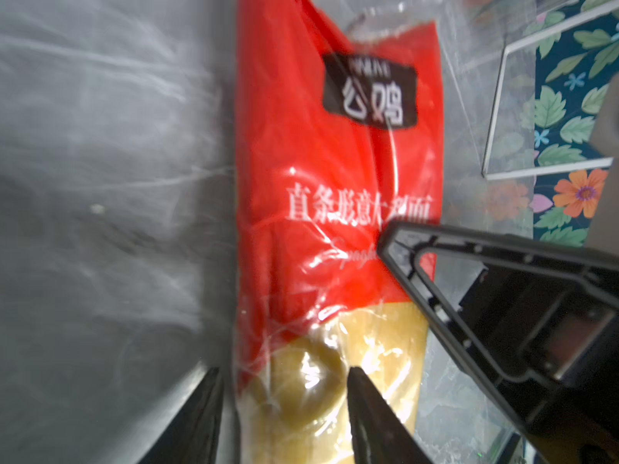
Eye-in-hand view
### Work out how far point x=18, y=372 is from point x=376, y=125.
Options: 13.2 cm | 7.9 cm
13.2 cm

### Let me know whether point x=369, y=270 is farther from the camera than 7 cm.
Options: Yes | No
Yes

### Does point x=537, y=343 lie beyond 4 cm of the camera?
Options: Yes | No
Yes

### Is point x=551, y=402 more distant from the camera than 5 cm?
Options: No | Yes
Yes

### How far is point x=376, y=125 from me, looking through this camera?
Options: 1.1 cm | 4.7 cm | 2.3 cm | 9.6 cm
9.6 cm

### Point x=81, y=57 — depth?
Options: 0.9 cm | 7.5 cm | 1.8 cm | 3.7 cm
7.5 cm

### Could you estimate how far point x=18, y=372 is from the camera?
Options: 6.5 cm | 11.3 cm
6.5 cm

### Quick one: depth of point x=94, y=301?
Options: 7.7 cm | 15.2 cm | 29.9 cm
7.7 cm

